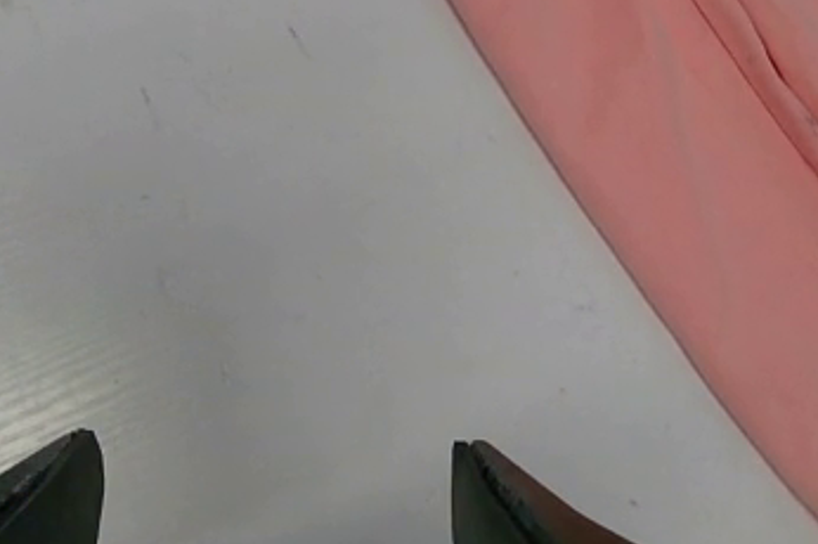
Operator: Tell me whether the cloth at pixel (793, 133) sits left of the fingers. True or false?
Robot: False.
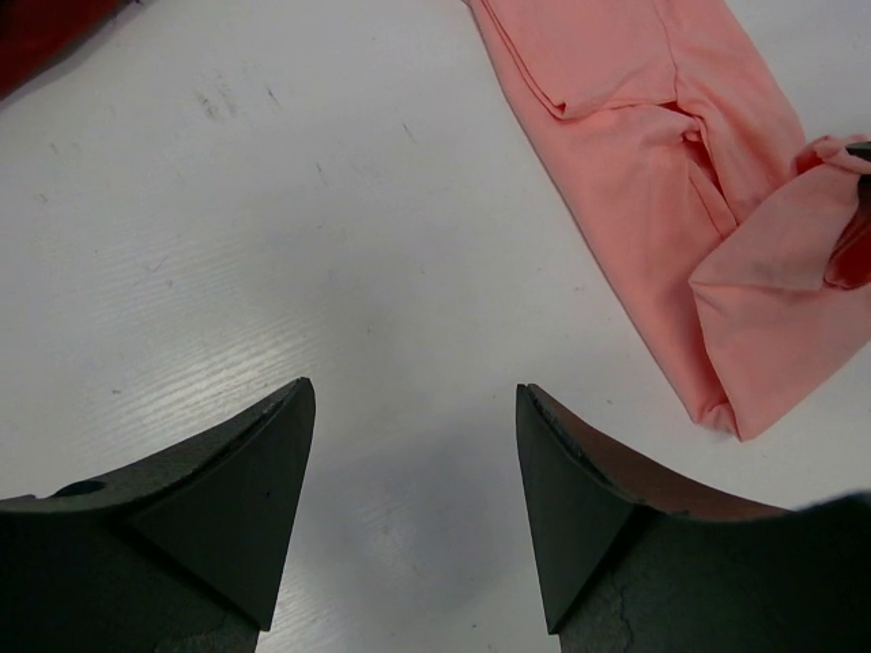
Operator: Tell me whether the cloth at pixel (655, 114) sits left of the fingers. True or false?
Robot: False.
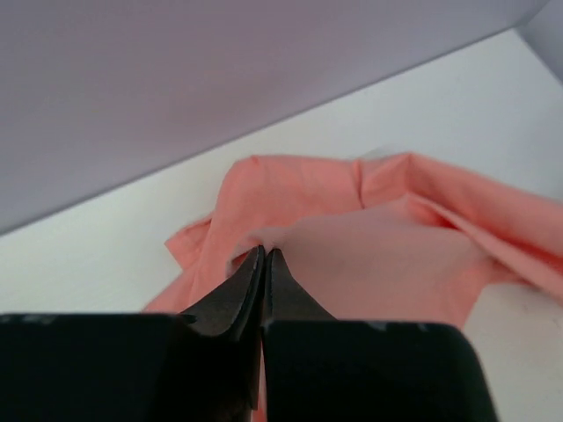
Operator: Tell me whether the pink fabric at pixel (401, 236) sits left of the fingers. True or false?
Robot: False.
